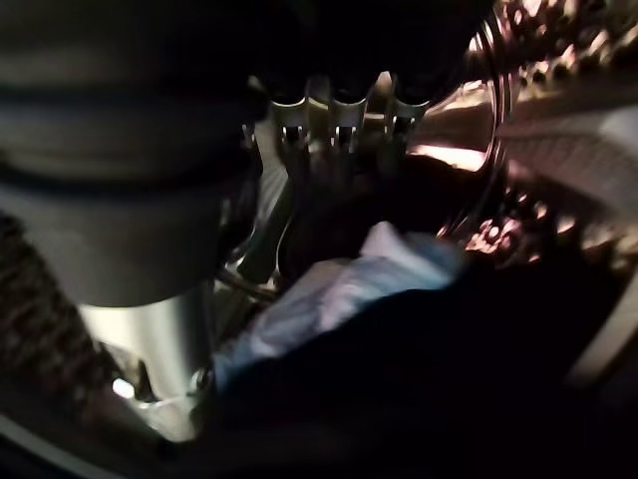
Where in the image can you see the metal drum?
(478,111)

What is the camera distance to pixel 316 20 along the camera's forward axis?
7.0 centimetres

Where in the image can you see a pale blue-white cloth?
(349, 290)

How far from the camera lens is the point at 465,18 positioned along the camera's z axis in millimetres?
71

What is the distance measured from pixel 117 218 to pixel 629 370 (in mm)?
164

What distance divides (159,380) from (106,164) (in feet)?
0.24

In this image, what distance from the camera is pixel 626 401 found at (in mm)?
98

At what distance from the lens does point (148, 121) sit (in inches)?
2.05

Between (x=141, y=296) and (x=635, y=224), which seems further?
(x=635, y=224)

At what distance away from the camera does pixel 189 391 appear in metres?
0.11

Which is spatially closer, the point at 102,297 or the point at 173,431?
the point at 102,297

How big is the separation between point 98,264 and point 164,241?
0.02 metres

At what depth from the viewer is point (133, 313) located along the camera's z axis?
8.3 centimetres

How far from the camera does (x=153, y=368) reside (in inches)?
3.83

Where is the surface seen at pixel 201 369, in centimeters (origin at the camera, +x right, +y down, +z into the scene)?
(-3.4, 3.9, 10.7)

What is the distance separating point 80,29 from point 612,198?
0.803 ft

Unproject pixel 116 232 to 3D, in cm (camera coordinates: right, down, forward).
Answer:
(-3.8, -0.5, 6.5)

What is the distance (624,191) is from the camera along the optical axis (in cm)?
17.1
